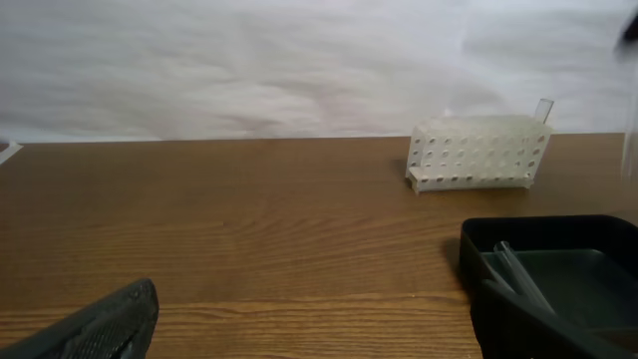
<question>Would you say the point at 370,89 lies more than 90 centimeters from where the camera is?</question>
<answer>no</answer>
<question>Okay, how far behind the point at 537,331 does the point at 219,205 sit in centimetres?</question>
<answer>37.2 centimeters</answer>
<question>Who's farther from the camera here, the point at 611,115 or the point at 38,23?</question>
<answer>the point at 611,115</answer>
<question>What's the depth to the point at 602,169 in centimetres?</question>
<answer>52.7 centimeters</answer>
